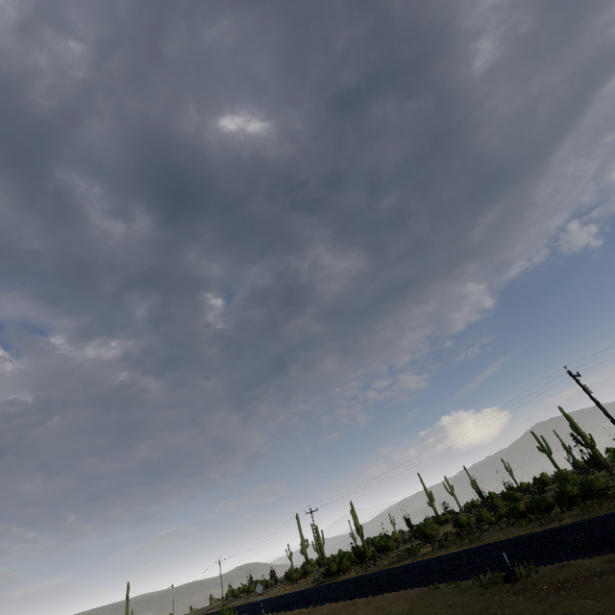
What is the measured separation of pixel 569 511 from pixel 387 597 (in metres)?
14.3

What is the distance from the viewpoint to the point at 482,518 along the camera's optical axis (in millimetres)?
33031

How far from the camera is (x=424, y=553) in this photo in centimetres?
2956

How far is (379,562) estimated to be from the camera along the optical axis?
111 ft

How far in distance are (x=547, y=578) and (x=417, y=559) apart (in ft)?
68.6

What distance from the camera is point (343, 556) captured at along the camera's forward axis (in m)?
44.7

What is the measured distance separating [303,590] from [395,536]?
797 inches

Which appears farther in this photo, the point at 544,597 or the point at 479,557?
the point at 479,557

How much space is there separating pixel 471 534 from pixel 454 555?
5325 mm

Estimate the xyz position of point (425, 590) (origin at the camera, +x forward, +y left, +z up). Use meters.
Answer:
(16.88, -6.46, -15.53)

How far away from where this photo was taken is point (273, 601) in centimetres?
3953

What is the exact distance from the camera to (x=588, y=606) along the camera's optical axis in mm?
8883

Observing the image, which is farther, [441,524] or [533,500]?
[441,524]

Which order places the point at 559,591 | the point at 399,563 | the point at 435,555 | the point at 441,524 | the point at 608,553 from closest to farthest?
the point at 559,591
the point at 608,553
the point at 435,555
the point at 399,563
the point at 441,524

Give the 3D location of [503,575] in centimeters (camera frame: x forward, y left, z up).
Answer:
(1436, -913, -1250)

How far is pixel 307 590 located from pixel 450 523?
29408 mm

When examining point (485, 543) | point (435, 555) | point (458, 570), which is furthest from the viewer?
point (435, 555)

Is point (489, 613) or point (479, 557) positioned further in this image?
point (479, 557)

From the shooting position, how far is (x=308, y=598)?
98.5 feet

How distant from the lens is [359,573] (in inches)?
1358

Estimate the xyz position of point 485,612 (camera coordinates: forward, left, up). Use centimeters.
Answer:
(1131, -656, -1122)

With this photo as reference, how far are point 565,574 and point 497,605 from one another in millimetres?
2928

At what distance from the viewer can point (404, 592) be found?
18250 mm
